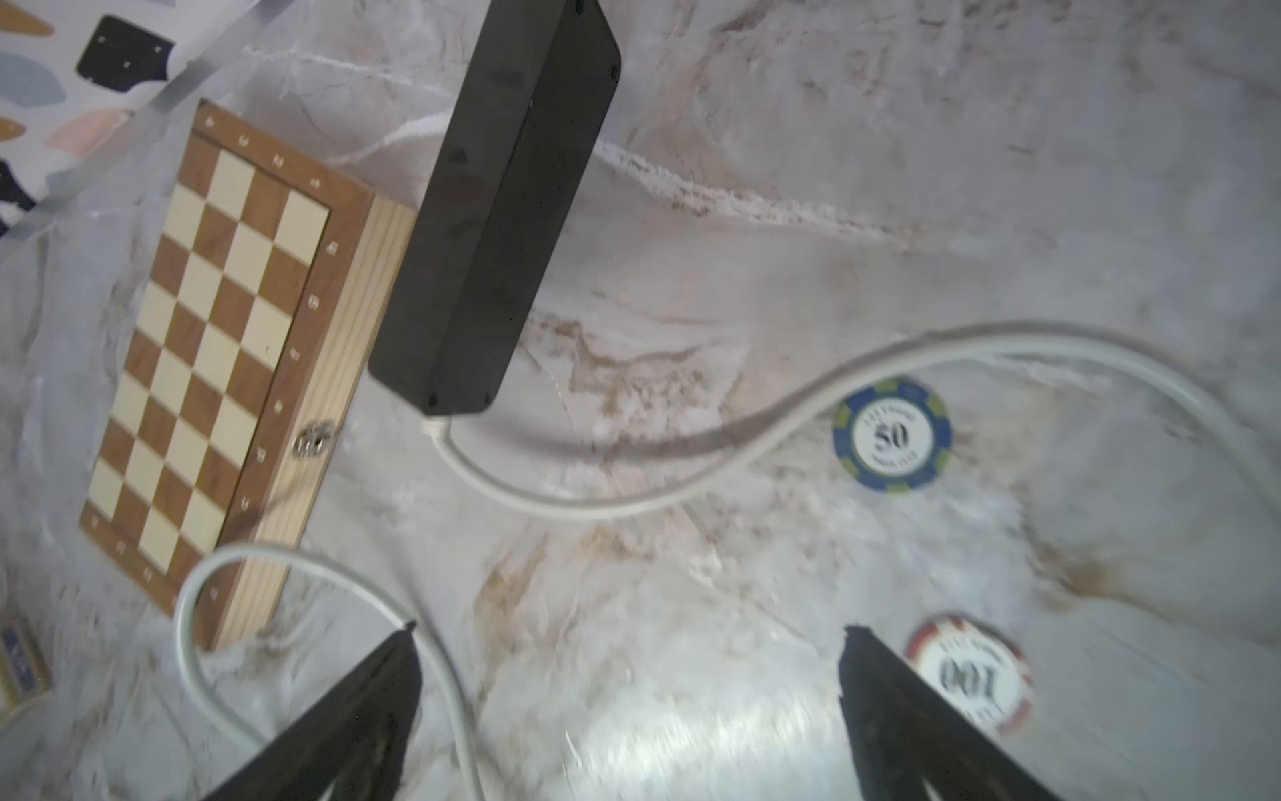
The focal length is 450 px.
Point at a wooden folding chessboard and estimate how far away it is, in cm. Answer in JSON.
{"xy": [282, 243], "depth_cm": 21.2}
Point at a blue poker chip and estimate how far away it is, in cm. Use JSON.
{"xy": [891, 426], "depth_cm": 17.1}
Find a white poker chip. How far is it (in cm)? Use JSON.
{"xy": [963, 657], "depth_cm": 16.6}
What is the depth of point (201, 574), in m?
0.219
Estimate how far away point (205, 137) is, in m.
0.223
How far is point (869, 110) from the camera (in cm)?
17.0
